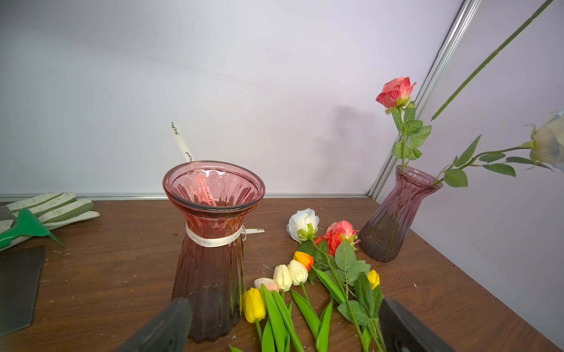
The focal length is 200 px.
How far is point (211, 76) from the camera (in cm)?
43.9
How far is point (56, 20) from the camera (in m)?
0.326
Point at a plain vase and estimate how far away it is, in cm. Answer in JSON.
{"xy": [214, 191], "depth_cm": 23.1}
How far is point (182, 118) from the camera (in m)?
0.462
